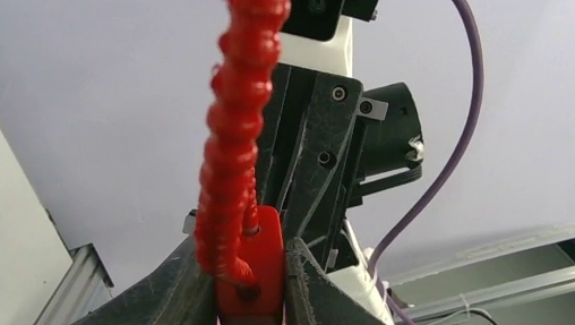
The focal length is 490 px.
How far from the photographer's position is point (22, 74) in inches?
28.03

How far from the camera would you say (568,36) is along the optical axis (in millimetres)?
808

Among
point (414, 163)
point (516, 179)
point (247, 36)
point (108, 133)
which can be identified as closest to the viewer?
point (247, 36)

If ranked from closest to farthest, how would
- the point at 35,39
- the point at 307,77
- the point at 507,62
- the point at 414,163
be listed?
the point at 307,77
the point at 414,163
the point at 35,39
the point at 507,62

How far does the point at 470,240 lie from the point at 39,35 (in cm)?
82.6

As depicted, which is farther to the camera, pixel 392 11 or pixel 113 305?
pixel 392 11

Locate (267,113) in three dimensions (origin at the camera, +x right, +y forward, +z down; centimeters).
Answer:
(-0.9, 22.0, -2.1)

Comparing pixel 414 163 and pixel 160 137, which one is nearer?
pixel 414 163

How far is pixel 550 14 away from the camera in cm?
78.9

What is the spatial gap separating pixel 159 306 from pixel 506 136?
88.1cm

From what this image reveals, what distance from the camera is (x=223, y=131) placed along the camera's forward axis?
0.268 ft

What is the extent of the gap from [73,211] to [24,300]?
8.38 inches

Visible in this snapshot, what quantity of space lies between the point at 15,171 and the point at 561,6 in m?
0.861

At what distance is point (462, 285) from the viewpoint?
0.999m

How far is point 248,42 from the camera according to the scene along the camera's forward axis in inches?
2.89

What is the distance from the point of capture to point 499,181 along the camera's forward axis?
0.905 metres

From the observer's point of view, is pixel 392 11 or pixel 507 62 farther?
pixel 507 62

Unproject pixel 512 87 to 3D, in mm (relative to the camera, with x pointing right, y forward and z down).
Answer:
(371, 832, -122)

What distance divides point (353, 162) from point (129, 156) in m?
0.607

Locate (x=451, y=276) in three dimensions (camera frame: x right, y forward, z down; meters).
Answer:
(0.326, 0.981, 0.229)

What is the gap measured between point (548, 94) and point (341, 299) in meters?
0.876

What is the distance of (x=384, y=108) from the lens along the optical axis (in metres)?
0.244

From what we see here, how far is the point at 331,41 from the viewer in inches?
9.83
